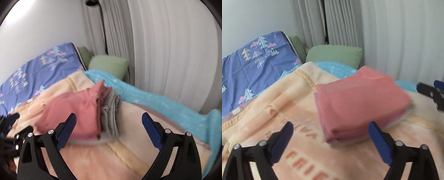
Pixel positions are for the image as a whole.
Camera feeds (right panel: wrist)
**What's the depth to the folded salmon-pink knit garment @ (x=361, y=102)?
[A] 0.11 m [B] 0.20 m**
B

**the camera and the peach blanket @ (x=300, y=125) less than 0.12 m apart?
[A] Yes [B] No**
B

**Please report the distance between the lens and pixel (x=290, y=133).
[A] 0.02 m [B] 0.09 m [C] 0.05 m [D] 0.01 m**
B

